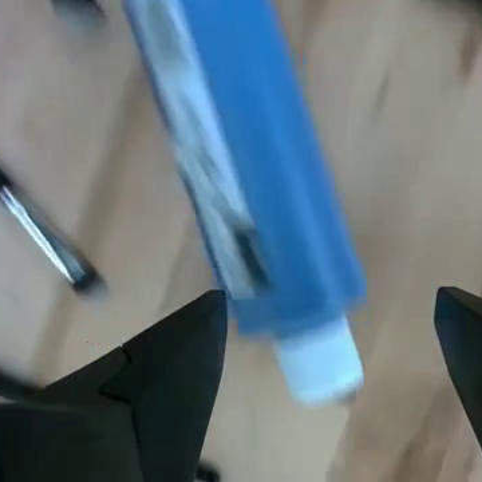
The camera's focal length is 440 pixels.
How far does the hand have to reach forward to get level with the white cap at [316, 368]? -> About 2.2 centimetres
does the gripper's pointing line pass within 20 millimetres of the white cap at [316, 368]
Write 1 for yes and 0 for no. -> 0
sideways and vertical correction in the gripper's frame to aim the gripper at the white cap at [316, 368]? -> Left by 0.5 centimetres, down by 3.3 centimetres
